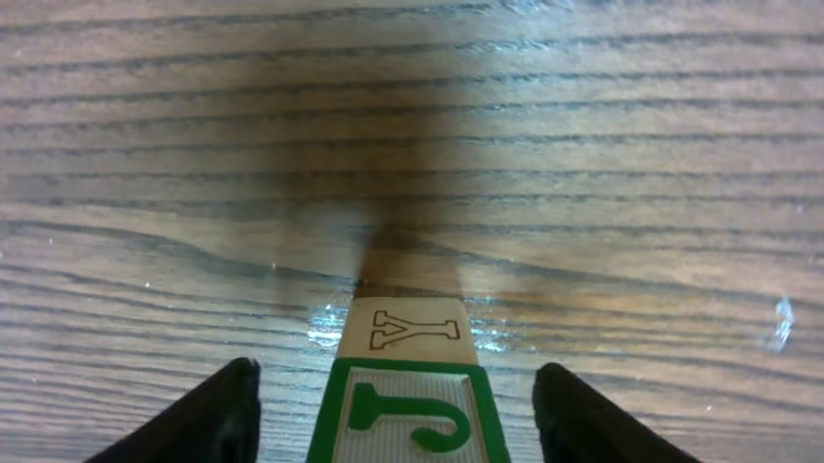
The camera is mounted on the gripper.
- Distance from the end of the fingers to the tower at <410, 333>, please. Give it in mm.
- Roughly 11 mm.
